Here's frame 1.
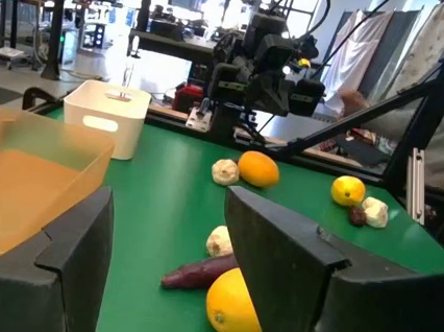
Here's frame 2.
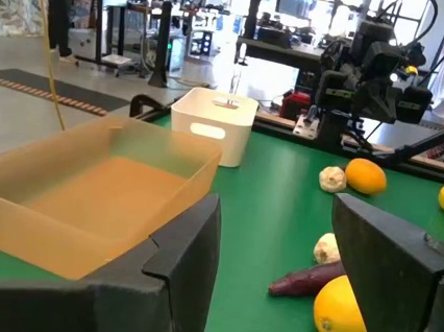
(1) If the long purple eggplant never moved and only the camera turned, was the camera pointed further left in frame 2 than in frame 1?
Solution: Yes.
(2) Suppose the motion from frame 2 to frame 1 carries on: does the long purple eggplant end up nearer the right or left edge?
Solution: Left.
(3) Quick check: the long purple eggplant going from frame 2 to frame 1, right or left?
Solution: Left.
